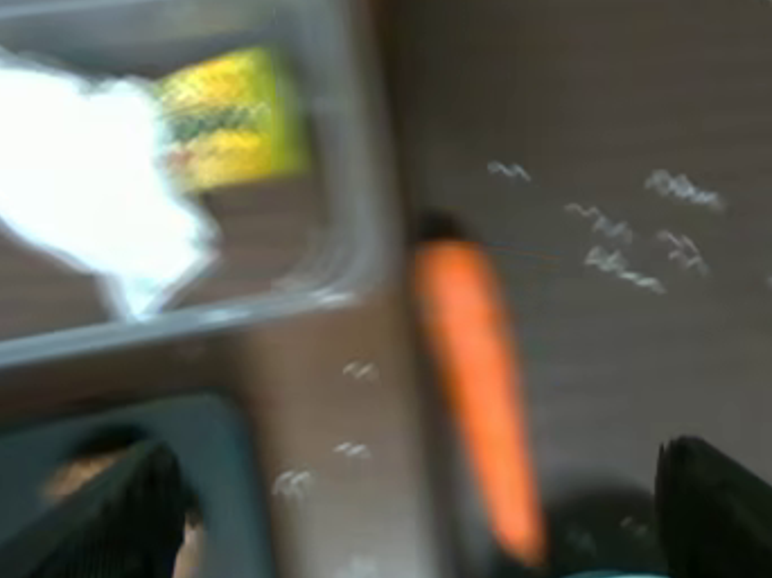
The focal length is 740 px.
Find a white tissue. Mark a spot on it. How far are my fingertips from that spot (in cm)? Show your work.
Where the fingertips would meet: at (413, 474), depth ≈ 9.5 cm
White tissue: at (41, 138), depth ≈ 27.4 cm
Ahead = object depth - fingertip depth = 27.4 - 9.5 = 17.9 cm
Right of the fingertips ≈ -14.1 cm
Down from the fingertips ≈ -6.2 cm
Total distance = sqrt(ahead^2 + right^2 + down^2) = sqrt(17.9^2 + (-14.1)^2 + (-6.2)^2) = 23.6 cm
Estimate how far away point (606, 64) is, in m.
0.350
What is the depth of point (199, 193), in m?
0.316
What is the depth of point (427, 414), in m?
0.314
